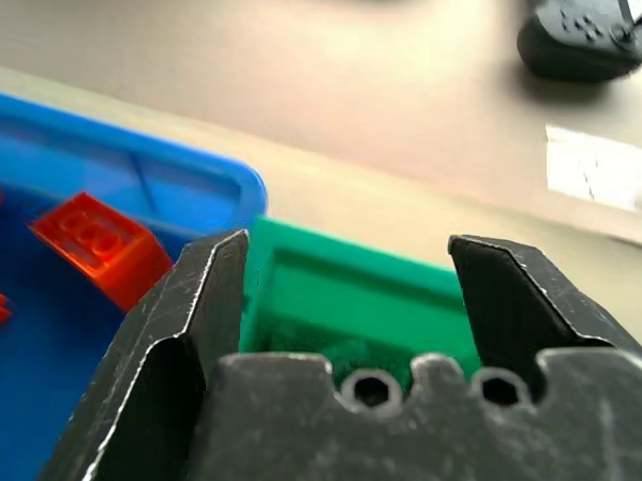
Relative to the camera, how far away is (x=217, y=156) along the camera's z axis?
0.705ft

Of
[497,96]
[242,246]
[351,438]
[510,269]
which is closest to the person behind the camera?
[351,438]

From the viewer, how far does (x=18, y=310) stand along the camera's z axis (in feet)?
0.602

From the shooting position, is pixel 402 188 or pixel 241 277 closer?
pixel 241 277

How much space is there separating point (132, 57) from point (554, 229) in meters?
0.273

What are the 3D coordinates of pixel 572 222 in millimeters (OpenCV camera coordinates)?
(151, -11, 251)

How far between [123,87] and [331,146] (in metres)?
0.124

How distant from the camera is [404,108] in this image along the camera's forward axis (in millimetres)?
271

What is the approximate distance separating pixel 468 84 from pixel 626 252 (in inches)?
5.76

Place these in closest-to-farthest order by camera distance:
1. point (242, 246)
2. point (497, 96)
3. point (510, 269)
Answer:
1. point (510, 269)
2. point (242, 246)
3. point (497, 96)

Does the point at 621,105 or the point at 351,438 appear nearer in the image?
the point at 351,438

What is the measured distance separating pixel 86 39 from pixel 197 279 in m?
0.260

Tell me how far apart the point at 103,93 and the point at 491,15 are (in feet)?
0.946

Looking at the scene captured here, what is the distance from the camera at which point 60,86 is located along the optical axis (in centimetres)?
23.2

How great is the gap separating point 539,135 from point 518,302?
25.0 centimetres

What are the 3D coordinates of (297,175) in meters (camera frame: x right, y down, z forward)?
(-0.013, -0.036, 0.229)

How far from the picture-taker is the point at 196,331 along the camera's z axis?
2.42 inches

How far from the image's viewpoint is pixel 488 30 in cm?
32.0

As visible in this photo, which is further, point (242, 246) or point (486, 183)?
point (486, 183)

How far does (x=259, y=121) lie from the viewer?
24.4 centimetres

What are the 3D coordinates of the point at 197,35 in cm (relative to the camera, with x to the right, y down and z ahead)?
(-8.0, -13.3, 27.1)

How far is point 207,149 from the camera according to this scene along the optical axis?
0.739 ft

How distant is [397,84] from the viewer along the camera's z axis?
0.280 meters
